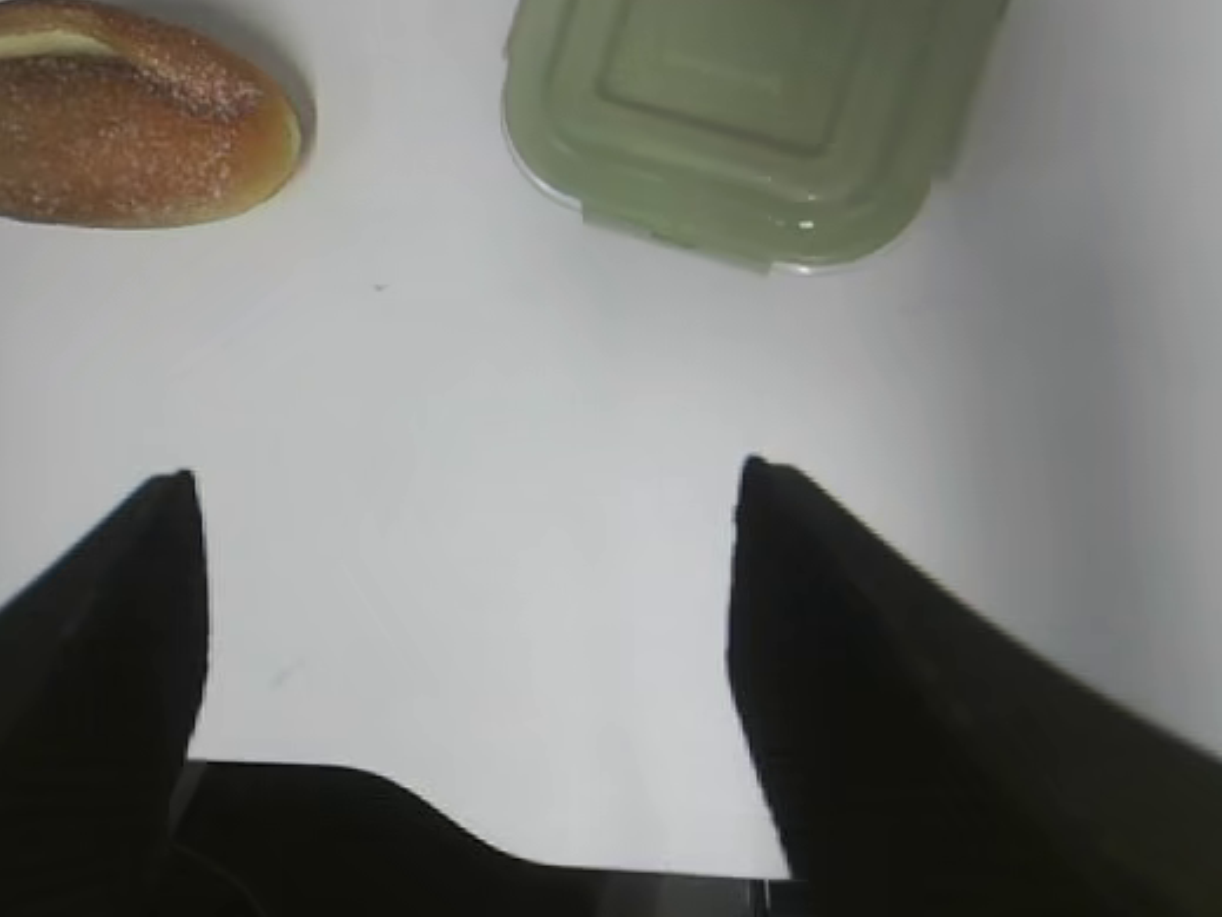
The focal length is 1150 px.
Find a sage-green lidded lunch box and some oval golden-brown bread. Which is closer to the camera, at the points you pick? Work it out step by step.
Sage-green lidded lunch box: at (776, 12), depth ≈ 25.9 cm
Oval golden-brown bread: at (109, 111), depth ≈ 30.3 cm
Comparison: 25.9 < 30.3
Answer: sage-green lidded lunch box
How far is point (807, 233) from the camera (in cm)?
25.9
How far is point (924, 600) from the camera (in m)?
0.090
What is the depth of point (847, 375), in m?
0.311
